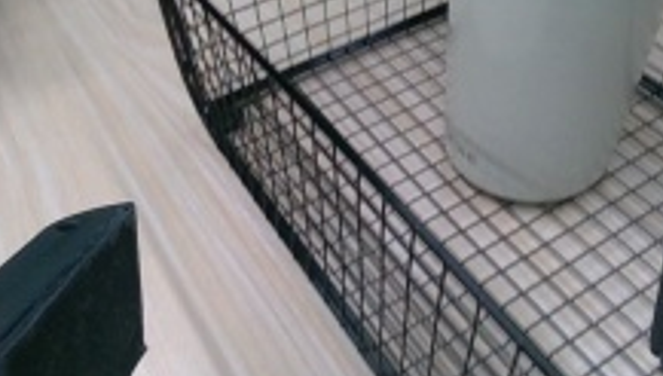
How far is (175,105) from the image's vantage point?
368 millimetres

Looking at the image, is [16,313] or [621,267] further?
[621,267]

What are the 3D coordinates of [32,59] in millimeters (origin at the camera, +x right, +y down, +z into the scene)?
(-184, -79, 407)

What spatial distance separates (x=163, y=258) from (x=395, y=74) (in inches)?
6.43

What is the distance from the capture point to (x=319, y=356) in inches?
10.25

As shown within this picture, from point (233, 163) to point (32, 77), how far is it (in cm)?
15.5

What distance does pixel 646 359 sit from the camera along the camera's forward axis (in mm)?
247

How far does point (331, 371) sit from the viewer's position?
0.255 m

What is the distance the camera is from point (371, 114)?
1.150 feet

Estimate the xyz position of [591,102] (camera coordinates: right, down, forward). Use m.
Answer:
(0.098, -0.032, 0.251)

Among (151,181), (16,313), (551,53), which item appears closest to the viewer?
(16,313)

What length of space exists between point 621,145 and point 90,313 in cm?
29.8

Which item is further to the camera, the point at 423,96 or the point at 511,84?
the point at 423,96

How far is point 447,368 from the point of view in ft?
0.836

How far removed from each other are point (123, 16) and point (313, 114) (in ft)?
0.930

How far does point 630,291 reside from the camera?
26.7 centimetres

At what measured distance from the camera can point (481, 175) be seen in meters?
0.295

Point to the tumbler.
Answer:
(563, 7)
